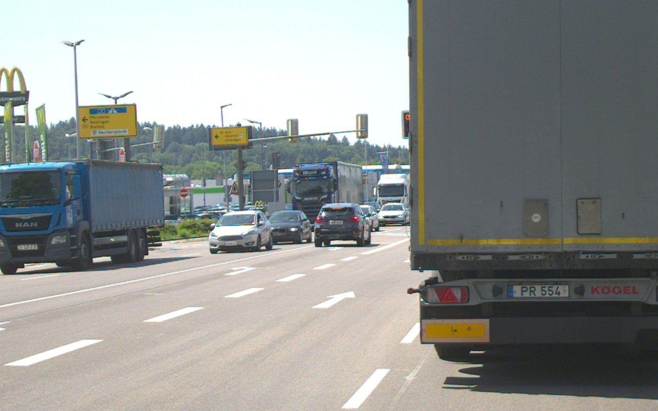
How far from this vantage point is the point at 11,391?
14.3 meters

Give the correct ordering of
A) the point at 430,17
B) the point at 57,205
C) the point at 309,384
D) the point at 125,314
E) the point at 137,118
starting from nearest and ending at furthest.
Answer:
1. the point at 430,17
2. the point at 309,384
3. the point at 125,314
4. the point at 57,205
5. the point at 137,118

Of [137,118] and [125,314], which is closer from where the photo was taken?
[125,314]

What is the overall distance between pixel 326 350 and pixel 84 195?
29112 mm

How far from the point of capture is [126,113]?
70954 millimetres

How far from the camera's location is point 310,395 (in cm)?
1385

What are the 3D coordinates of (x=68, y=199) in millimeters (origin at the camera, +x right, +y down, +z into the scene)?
(-7210, -156, 46123)

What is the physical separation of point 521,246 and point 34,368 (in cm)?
529

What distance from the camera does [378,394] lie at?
45.3 ft

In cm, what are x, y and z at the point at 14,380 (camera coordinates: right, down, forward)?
(-284, 157, 1504)

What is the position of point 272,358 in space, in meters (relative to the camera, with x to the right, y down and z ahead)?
(-0.59, 1.57, 17.18)

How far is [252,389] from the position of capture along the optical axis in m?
14.3

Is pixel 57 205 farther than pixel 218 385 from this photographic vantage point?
Yes

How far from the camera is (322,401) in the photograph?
13.4m

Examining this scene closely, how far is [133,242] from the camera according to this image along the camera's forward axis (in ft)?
171

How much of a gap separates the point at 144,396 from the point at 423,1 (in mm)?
3973

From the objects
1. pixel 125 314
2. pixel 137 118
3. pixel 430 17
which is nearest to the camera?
pixel 430 17

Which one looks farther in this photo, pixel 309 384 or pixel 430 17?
pixel 309 384

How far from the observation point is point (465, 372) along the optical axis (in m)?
15.6

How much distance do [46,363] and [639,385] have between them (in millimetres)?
5985

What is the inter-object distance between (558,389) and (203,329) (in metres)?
7.69

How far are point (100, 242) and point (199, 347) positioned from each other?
2912 centimetres

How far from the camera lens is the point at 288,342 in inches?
750
